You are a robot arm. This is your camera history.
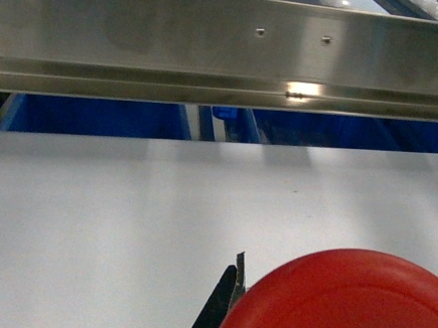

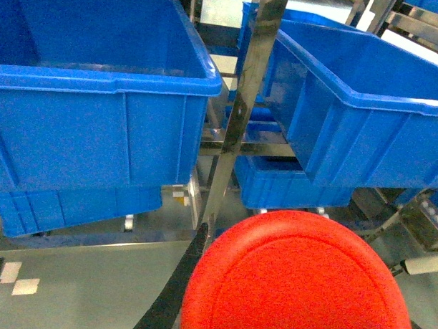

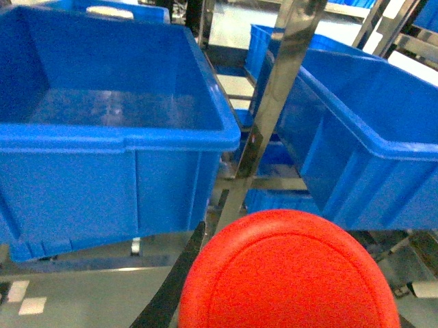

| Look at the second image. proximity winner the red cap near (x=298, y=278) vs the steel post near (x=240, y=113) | the red cap |
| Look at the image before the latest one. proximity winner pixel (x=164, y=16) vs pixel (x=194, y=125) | pixel (x=194, y=125) |
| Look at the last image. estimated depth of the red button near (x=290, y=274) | 7.2 centimeters |
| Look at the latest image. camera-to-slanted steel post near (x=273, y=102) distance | 38.7 centimeters |
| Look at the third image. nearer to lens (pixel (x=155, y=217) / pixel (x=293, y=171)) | pixel (x=155, y=217) |
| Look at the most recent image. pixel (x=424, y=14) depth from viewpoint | 102.6 centimeters |
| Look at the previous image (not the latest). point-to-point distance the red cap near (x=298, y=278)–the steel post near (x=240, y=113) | 45.2 centimeters |
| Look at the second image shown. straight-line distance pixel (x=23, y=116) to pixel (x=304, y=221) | 32.9 centimeters |
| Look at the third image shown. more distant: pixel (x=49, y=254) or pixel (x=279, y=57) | pixel (x=49, y=254) |
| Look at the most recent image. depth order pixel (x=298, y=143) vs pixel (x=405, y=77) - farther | pixel (x=405, y=77) |
